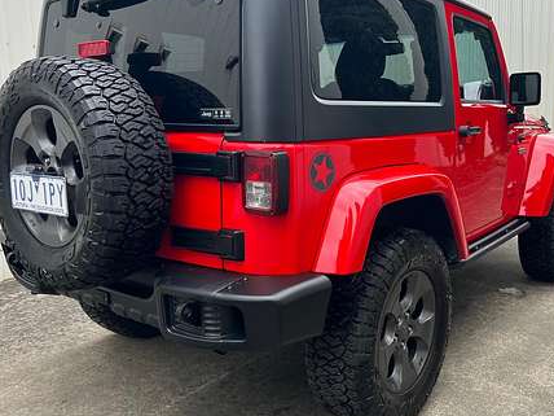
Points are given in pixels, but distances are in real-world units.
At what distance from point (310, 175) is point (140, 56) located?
91 cm

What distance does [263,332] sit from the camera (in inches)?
74.3

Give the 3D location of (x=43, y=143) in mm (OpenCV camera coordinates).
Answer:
(-887, -248, 2177)

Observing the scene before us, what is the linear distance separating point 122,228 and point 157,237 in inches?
6.6

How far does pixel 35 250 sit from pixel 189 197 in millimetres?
652

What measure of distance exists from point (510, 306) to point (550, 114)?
37.1ft

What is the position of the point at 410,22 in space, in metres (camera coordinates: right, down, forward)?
(0.65, -0.90, 2.65)

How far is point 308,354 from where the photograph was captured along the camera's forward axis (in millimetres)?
2242

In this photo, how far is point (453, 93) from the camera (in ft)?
9.45

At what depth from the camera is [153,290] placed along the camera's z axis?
2.12 meters

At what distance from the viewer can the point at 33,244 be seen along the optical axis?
228 cm

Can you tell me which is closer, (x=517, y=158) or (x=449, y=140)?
(x=449, y=140)

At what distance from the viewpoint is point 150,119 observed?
6.59ft

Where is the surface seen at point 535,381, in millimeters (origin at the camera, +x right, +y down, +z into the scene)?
(1318, 886, 2786)

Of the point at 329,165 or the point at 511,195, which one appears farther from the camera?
the point at 511,195

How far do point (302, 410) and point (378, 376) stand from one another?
0.55 metres

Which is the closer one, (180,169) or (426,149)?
(180,169)

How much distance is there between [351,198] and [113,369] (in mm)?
1800

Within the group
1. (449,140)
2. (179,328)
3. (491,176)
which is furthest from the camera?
(491,176)

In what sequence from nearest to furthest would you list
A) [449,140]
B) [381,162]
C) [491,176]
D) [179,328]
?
[179,328] < [381,162] < [449,140] < [491,176]

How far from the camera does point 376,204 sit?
214 centimetres

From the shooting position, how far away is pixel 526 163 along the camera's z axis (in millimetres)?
3788

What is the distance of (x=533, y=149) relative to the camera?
387 cm
